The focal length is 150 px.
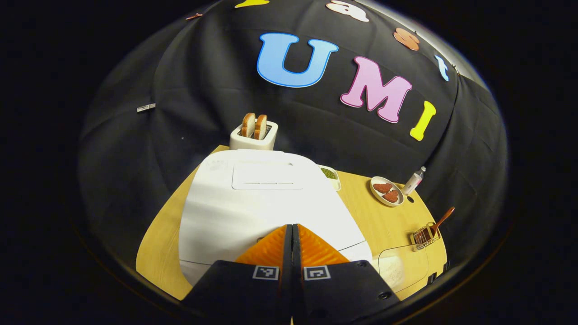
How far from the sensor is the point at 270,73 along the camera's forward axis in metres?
0.471

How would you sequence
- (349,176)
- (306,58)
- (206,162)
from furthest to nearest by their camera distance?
1. (349,176)
2. (306,58)
3. (206,162)

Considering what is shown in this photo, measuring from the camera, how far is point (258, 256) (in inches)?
3.50

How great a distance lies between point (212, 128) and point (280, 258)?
0.705 m

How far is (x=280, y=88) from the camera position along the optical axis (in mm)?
519

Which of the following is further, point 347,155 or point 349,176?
point 347,155

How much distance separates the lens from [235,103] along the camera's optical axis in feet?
1.806

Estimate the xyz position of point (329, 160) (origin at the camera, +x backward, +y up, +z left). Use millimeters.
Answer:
(-733, 33, -212)

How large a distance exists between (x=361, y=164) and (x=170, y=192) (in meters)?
1.159

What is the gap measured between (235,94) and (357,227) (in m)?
0.660

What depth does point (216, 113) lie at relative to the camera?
0.570m

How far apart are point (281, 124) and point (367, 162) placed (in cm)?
52.8

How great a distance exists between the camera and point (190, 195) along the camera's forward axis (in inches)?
6.55

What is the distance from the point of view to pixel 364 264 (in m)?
0.063

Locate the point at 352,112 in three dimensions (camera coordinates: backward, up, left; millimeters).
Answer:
(-572, 274, -292)

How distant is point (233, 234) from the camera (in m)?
0.138

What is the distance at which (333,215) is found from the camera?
0.603ft

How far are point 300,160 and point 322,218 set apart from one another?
0.154m

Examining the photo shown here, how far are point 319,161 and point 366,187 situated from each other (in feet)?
0.924

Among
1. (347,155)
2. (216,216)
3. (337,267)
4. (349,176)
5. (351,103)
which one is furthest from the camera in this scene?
(347,155)

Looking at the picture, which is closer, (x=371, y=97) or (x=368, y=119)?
(x=371, y=97)

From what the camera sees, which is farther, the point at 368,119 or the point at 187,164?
the point at 187,164

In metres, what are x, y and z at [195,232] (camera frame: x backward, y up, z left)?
(-0.125, -0.088, 0.108)
